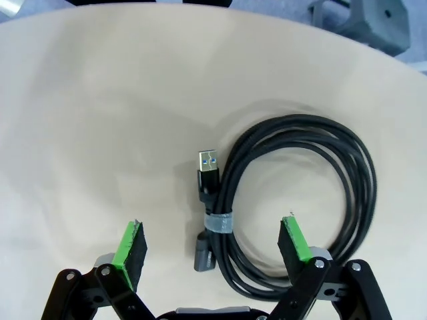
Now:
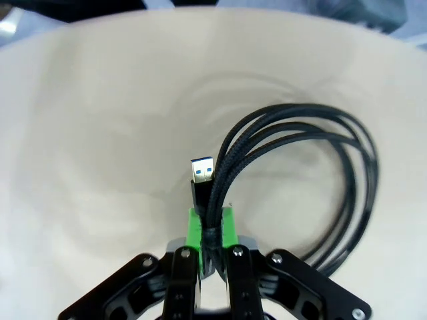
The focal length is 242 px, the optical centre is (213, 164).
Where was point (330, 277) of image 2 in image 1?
hidden
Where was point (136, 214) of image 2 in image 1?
[147, 211]
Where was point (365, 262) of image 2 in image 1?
hidden
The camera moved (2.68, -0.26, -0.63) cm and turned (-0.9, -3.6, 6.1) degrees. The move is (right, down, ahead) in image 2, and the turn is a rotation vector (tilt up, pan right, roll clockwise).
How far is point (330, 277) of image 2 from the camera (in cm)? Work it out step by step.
Match in image 1: hidden, so can't triangulate
Estimated depth ≈ 20.7 cm
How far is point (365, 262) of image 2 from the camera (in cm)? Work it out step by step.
Match in image 1: hidden, so can't triangulate
Estimated depth ≈ 20.7 cm
